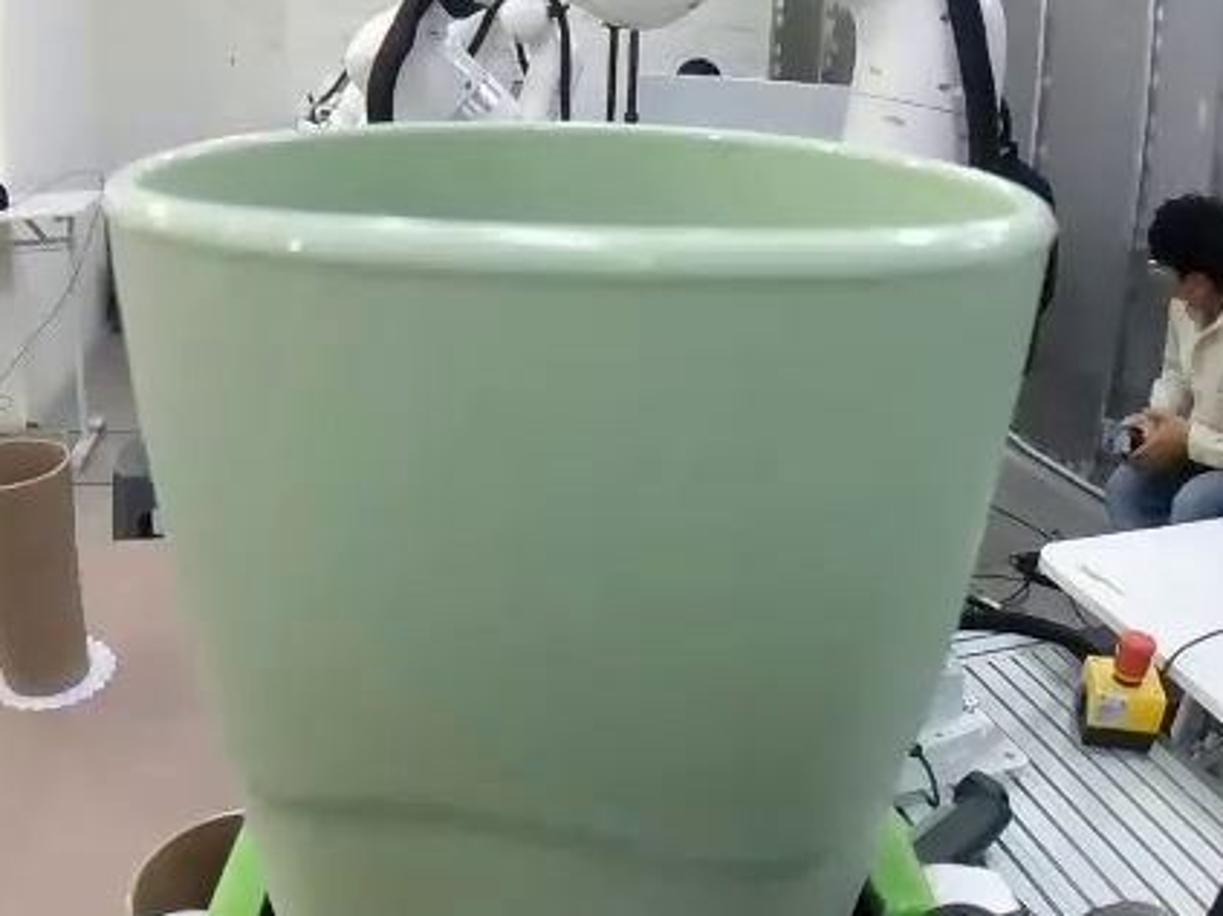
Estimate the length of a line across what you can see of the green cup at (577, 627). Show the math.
Actual size ≈ 5.7 cm
Edge pixels: (195, 627), (952, 627)
Size in the image = 952 − 195 = 757 px
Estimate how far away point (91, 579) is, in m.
0.773
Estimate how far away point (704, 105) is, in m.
2.177
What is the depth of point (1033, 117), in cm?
337.0
